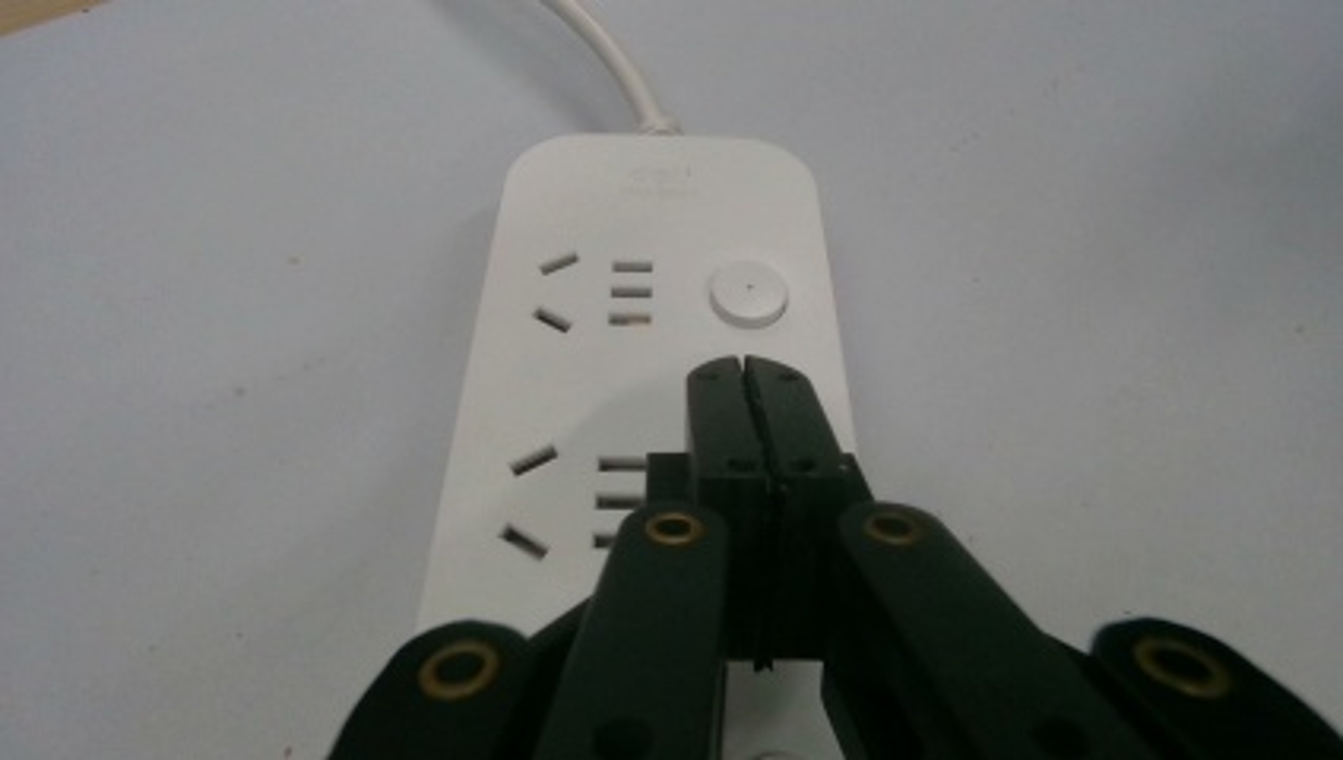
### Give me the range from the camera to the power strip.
about 134 mm

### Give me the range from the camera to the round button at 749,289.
about 130 mm

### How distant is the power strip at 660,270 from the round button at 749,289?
about 18 mm

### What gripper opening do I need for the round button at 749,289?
about 14 mm

